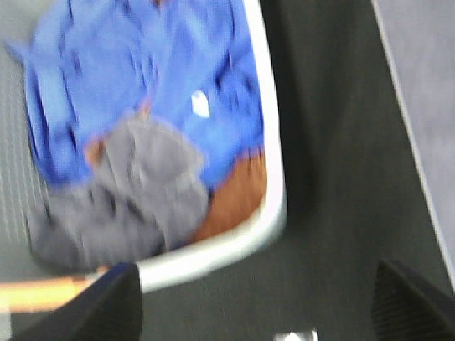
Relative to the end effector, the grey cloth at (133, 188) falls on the left.
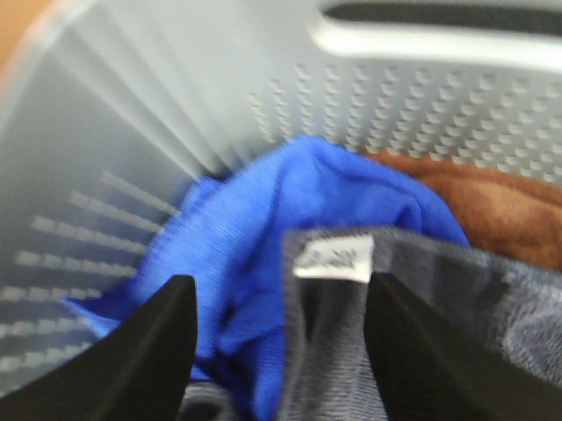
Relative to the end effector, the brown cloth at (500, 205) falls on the right.
